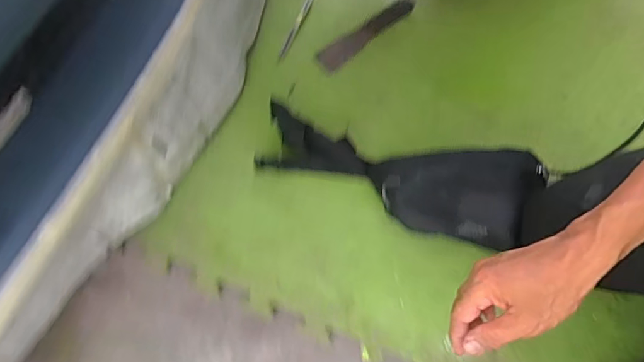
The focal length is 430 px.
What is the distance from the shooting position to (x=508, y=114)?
0.67 m

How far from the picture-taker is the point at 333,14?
2.428 ft

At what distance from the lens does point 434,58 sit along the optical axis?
708 mm

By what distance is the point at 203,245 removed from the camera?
0.60m

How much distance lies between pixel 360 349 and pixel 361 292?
7.3cm

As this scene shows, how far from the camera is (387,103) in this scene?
69.7 cm

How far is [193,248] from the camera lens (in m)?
0.60

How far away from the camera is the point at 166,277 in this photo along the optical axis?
60.9 centimetres

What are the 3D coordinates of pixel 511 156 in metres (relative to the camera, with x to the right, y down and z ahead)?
(0.250, -0.032, 0.569)

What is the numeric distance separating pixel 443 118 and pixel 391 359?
368 millimetres

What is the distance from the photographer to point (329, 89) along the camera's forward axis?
0.70 metres

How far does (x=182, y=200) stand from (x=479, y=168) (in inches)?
16.29

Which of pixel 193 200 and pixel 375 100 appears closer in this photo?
pixel 193 200

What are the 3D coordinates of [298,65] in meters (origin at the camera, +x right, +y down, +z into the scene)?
(-0.040, -0.194, 0.730)

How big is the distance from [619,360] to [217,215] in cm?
56.1

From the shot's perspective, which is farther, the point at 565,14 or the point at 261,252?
the point at 565,14

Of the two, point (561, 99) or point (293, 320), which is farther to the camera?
point (561, 99)

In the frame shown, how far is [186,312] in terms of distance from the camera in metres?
0.60

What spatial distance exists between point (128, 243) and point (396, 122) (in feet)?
1.45

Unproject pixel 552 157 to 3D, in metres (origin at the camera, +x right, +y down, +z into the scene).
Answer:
(0.345, -0.035, 0.647)

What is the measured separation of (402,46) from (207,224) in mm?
424
